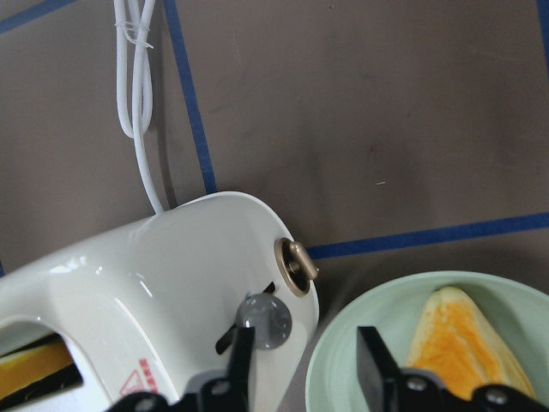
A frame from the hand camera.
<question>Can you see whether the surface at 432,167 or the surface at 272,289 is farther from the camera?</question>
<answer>The surface at 432,167, by depth.</answer>
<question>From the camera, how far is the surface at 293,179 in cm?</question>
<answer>Looks like 29.1 cm.</answer>
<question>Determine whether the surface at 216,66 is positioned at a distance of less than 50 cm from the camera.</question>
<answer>Yes</answer>
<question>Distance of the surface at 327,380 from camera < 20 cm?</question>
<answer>No</answer>
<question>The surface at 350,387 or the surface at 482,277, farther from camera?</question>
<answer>The surface at 350,387 is further.</answer>
